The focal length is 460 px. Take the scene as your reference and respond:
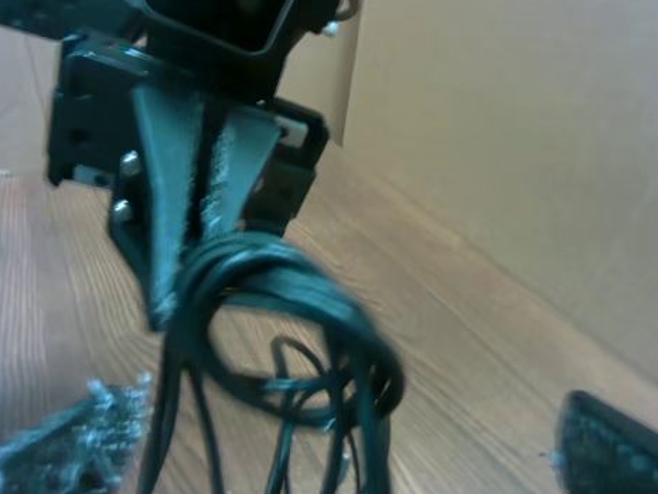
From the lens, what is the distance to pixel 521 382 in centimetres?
56.6

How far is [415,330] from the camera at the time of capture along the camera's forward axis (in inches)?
24.61

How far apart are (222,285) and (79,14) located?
169 millimetres

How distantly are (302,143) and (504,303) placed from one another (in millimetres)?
585

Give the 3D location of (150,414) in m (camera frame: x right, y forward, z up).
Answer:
(-0.182, 0.481, -0.171)

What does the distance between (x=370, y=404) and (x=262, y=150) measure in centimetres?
9.5

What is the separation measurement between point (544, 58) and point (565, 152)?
138 millimetres

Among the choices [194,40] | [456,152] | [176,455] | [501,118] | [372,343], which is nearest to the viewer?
[372,343]

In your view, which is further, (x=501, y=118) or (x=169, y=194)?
(x=501, y=118)

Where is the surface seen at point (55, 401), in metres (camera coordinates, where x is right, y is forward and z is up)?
(-0.280, 0.485, -0.158)

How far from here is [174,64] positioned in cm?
16.4

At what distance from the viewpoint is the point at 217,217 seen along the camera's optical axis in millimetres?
139

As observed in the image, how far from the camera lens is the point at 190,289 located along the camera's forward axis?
0.372ft

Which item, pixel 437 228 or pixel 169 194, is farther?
pixel 437 228

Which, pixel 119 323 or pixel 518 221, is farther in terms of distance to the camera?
pixel 518 221

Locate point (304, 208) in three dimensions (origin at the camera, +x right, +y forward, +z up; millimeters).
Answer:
(-44, 867, 72)

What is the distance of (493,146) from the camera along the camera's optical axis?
0.744 meters

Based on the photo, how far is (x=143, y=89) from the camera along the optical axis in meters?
0.151

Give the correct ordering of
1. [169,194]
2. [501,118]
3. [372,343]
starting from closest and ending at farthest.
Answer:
1. [372,343]
2. [169,194]
3. [501,118]

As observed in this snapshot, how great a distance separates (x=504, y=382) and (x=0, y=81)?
0.902 metres

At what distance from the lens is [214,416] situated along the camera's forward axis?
0.487m

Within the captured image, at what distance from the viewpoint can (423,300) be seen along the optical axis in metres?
0.679

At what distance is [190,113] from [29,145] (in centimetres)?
86.2
